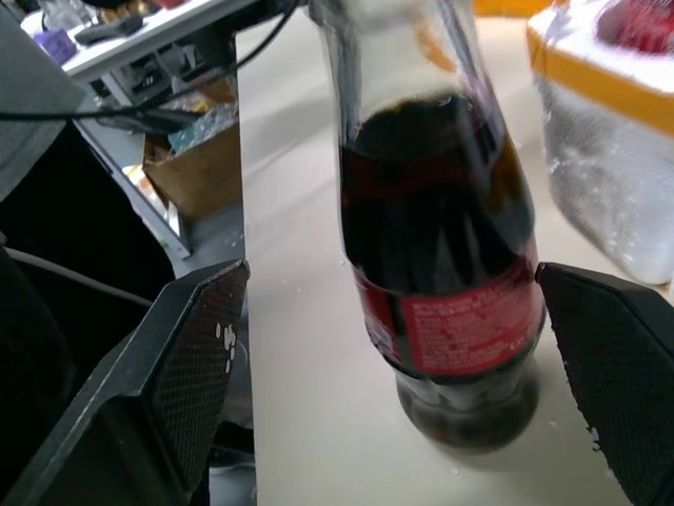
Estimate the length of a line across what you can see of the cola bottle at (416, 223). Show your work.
Actual size ≈ 4.9 cm
Edge pixels: (342, 233), (532, 209)
Size in the image = √((532 − 342)² + (233 − 209)²) = 192 px
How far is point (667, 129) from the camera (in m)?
0.13
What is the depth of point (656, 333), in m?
0.06
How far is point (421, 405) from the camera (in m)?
0.16
